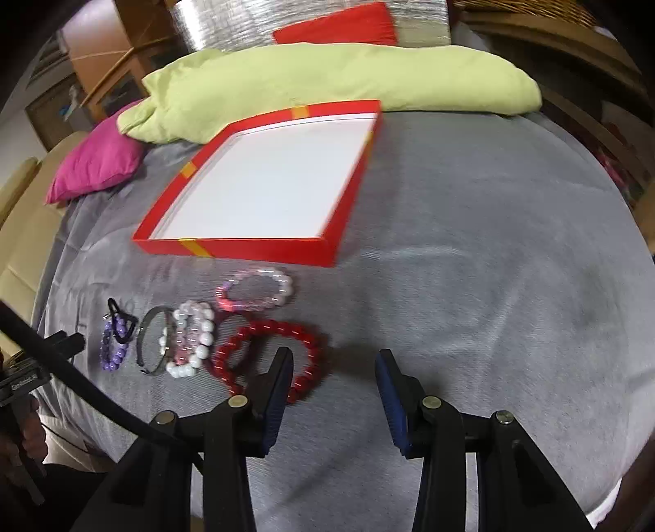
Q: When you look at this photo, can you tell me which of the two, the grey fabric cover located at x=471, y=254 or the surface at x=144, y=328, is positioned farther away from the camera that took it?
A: surface at x=144, y=328
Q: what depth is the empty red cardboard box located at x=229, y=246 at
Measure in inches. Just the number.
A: 7.3
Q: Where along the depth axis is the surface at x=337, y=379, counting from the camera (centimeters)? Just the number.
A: 13.8
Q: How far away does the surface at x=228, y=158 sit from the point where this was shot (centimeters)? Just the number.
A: 31.9
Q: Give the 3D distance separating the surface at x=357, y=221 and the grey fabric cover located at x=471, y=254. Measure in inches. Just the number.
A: 3.6
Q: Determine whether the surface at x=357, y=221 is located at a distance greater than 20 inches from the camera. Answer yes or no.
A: No
